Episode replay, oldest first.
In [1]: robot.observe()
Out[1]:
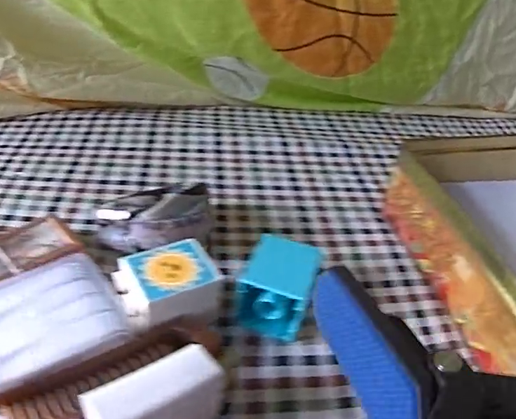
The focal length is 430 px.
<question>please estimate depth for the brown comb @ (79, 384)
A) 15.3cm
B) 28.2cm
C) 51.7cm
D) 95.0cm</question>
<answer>A</answer>
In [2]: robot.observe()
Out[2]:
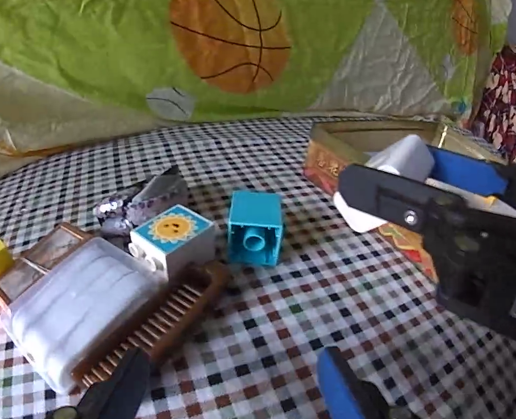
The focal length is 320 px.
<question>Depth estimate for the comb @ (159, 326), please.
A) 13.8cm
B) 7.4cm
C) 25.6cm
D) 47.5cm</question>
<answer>A</answer>
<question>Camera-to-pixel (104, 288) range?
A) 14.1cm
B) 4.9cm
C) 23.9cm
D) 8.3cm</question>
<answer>A</answer>
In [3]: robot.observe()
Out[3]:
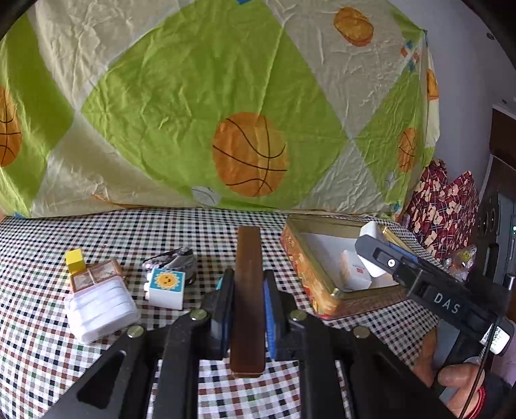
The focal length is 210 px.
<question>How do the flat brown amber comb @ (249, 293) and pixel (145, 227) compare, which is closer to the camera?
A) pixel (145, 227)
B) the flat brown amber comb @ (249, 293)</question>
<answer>B</answer>
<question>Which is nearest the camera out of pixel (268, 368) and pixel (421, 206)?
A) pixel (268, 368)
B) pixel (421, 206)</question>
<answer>A</answer>
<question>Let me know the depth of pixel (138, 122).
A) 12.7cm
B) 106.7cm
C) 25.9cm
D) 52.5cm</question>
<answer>C</answer>
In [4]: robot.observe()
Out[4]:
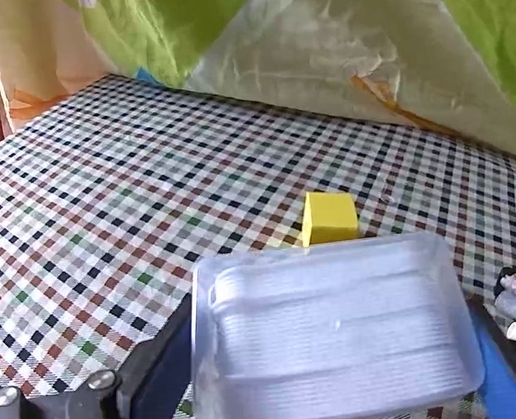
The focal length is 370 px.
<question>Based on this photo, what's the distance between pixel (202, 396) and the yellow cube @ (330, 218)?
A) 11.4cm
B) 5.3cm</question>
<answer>A</answer>
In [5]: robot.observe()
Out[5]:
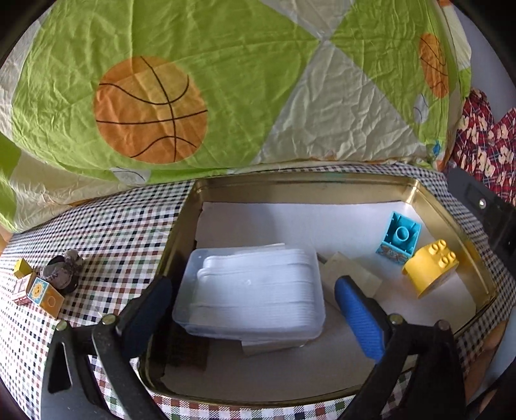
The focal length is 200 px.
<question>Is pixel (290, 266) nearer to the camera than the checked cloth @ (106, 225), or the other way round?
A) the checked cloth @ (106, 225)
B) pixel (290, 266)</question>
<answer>B</answer>
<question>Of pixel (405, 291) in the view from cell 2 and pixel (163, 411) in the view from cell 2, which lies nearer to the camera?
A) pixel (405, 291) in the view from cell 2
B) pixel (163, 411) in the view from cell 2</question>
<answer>B</answer>
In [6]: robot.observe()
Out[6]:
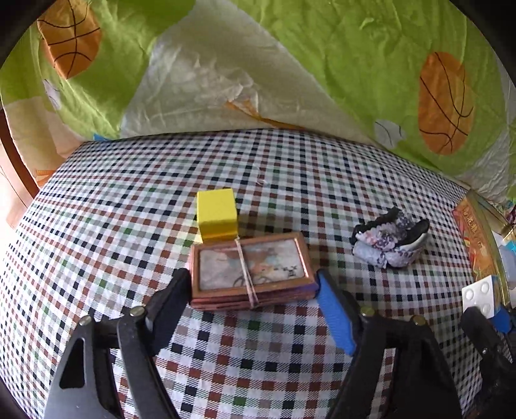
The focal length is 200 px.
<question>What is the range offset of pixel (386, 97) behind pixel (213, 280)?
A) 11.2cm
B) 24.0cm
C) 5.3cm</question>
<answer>C</answer>
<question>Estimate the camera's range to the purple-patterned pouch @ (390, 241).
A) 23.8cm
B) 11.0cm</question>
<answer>B</answer>
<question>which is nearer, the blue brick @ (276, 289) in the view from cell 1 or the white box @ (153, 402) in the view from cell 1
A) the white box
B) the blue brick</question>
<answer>A</answer>
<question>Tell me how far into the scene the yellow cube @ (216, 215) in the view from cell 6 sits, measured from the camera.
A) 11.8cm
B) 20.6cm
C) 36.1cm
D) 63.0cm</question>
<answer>A</answer>
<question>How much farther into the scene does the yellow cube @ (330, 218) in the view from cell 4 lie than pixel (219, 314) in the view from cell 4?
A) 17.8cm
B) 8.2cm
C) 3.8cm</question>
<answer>B</answer>
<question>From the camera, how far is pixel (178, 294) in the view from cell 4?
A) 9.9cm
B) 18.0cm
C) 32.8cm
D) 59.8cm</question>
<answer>B</answer>
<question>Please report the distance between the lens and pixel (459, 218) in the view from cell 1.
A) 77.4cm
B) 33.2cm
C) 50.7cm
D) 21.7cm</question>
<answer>D</answer>
